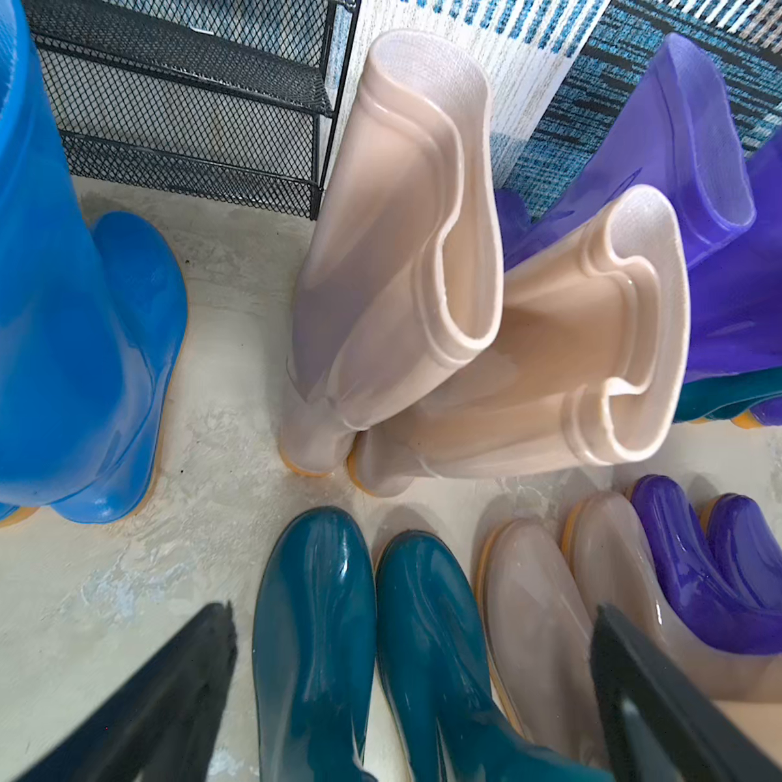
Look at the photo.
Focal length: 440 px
The along-axis distance from the fingertips to the dark teal rubber boot located at column 317, row 595 works out to 13.5 cm.
Looking down the gripper's axis, the fingertips are behind the beige boot located at column 399, row 281 by 11.3 cm.
In the wrist camera view, aligning the jaws with the beige boot located at column 399, row 281 takes a move of 0.7 cm left and 4.1 cm up.
The left/right gap between the gripper fingers and the dark teal rubber boot located at column 317, row 595 measures 6.5 cm left.
